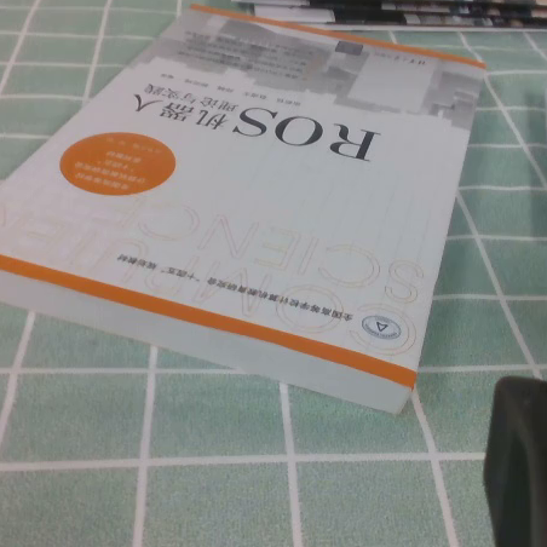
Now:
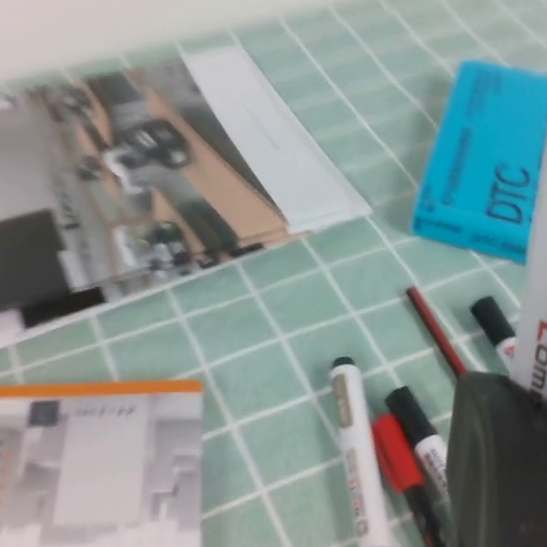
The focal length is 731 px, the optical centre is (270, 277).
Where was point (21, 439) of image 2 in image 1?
[328, 55]
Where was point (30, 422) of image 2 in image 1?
[337, 50]
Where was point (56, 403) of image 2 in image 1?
[359, 46]
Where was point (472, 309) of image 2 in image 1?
out of view
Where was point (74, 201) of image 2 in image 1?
out of view
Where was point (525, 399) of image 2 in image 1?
on the gripper
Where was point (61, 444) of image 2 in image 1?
[360, 65]
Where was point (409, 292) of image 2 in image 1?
out of view
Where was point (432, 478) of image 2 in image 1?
out of view
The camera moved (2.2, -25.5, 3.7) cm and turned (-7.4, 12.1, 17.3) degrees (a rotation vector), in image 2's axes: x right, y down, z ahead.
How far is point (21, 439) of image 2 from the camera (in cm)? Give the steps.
Same point in image 1: (328, 55)
Lens distortion: small
With the camera's turn undone = (328, 55) rotated by (7.4, -12.1, -17.3) degrees = (86, -40)
Parallax in y = -40 - 439 = -479 px
Pixels from centre = -40 - 277 = -317 px
Depth = (focal length * move down - pixels from centre * move ahead) / parallax = (731 * (-25.5) - (-317) * 3.7) / (-479) = (-18640.5 - (-1172.9)) / (-479) = -17467.6 / (-479) = 36.5 cm
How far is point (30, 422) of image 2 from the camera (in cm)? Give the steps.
Same point in image 1: (337, 50)
Lens distortion: small
With the camera's turn undone = (337, 50) rotated by (7.4, -12.1, -17.3) degrees = (93, -48)
Parallax in y = -48 - 422 = -470 px
Pixels from centre = -48 - 277 = -325 px
Depth = (focal length * move down - pixels from centre * move ahead) / parallax = (731 * (-25.5) - (-325) * 3.7) / (-470) = (-18640.5 - (-1202.5)) / (-470) = -17438 / (-470) = 37.1 cm
